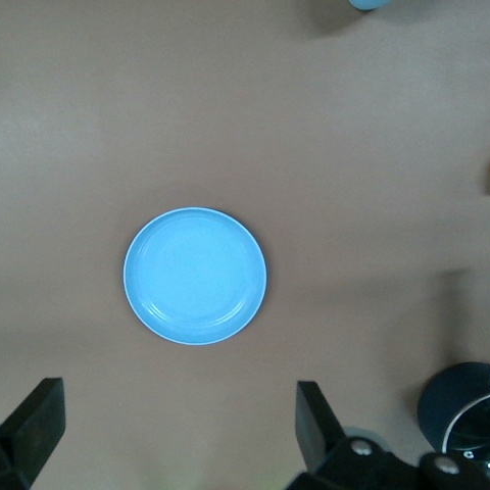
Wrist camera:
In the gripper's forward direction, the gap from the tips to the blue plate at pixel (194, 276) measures 40.1 centimeters.
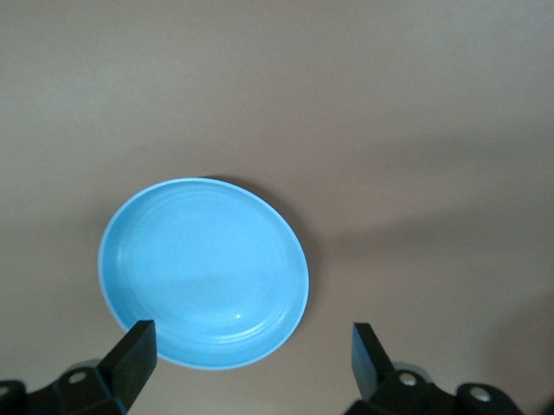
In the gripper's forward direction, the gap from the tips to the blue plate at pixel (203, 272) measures 16.8 centimeters.
